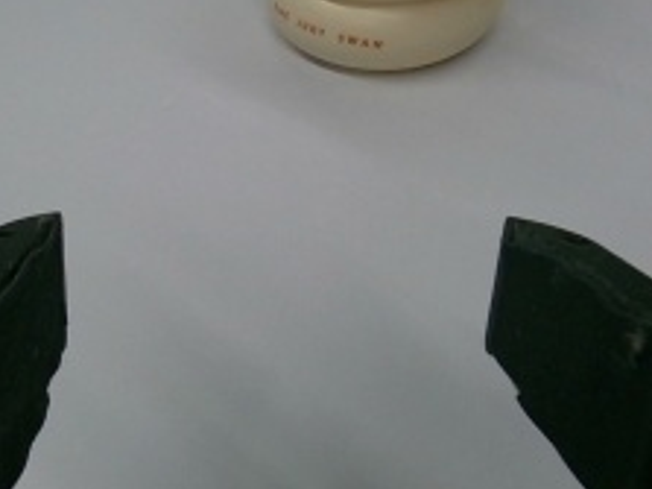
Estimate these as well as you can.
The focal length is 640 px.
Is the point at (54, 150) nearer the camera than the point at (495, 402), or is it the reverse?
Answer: the point at (495, 402)
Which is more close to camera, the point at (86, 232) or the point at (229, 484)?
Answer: the point at (229, 484)
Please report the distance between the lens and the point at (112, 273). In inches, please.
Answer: 8.1 in
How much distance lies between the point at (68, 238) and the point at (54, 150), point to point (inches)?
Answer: 2.0 in
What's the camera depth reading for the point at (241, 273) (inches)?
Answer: 8.1 in
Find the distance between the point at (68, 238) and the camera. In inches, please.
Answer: 8.4 in
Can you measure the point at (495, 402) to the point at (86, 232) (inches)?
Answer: 5.5 in
